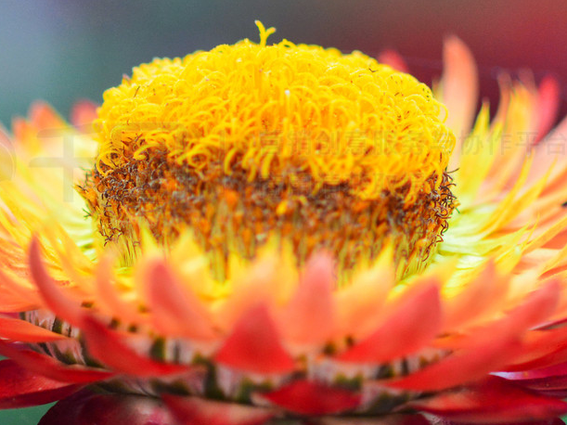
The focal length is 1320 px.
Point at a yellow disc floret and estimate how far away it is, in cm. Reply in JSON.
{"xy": [275, 150], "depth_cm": 8.3}
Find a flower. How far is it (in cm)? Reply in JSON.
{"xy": [279, 264], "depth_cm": 8.0}
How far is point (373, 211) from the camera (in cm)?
8.4
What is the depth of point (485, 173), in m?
0.10
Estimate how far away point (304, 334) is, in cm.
7.0
